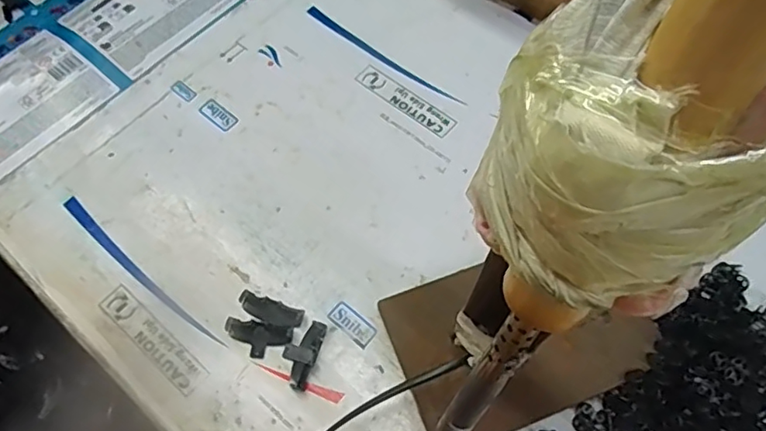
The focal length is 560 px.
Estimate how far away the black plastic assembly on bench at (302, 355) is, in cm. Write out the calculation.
Endpoints: (315, 320), (291, 387)
True span ≈ 4.4 cm
Span in the image = √((315 - 291)² + (387 - 320)²) = 71 px
Distance from the camera = focal length × true span / span in the image = 560 × 4.4 / 71 = 34.7 cm
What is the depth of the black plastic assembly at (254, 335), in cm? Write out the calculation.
Endpoints: (224, 327), (291, 341)
True span ≈ 4.4 cm
Span in the image = √((291 - 224)² + (341 - 327)²) = 68 px
Distance from the camera = focal length × true span / span in the image = 560 × 4.4 / 68 = 36.2 cm
